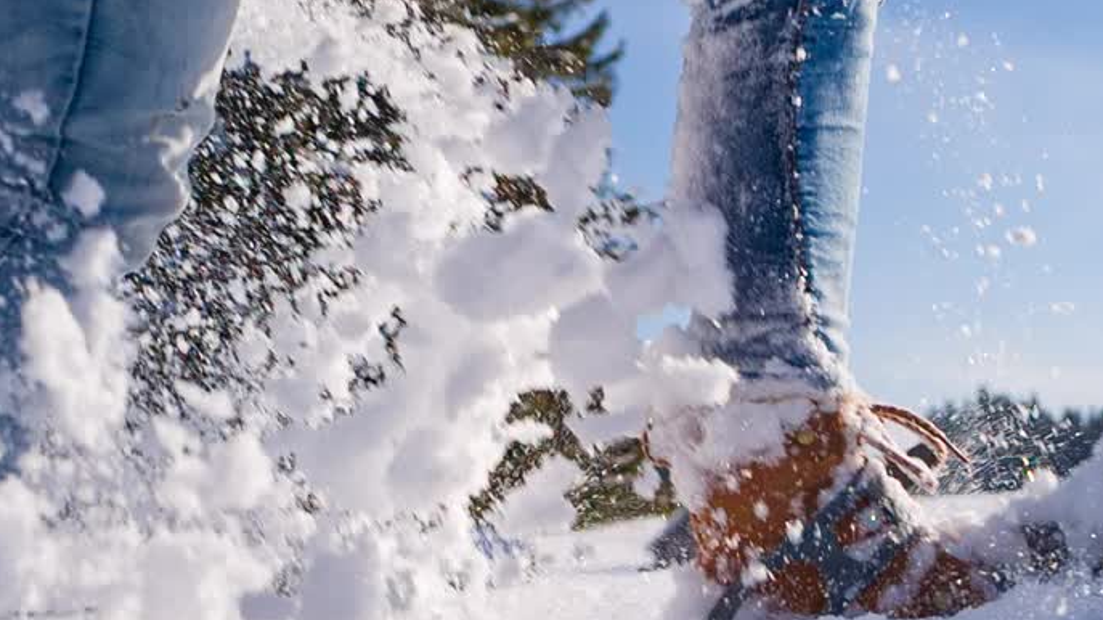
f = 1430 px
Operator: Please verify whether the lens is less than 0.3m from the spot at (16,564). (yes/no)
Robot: no
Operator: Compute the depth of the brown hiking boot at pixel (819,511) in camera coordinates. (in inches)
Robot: 34.3in
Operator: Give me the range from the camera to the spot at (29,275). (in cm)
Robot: 68.7cm
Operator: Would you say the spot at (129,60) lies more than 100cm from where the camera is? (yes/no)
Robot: no
